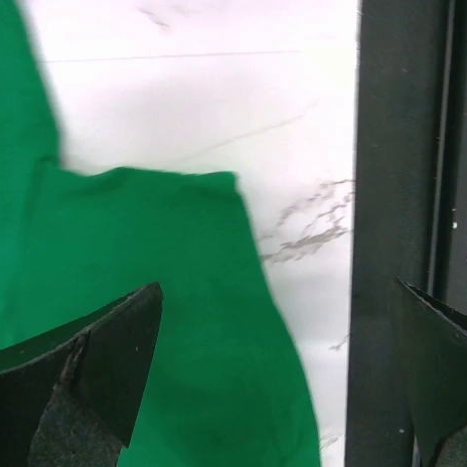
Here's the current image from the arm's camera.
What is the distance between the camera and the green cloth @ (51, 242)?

About 0.175 m

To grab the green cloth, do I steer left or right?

Left

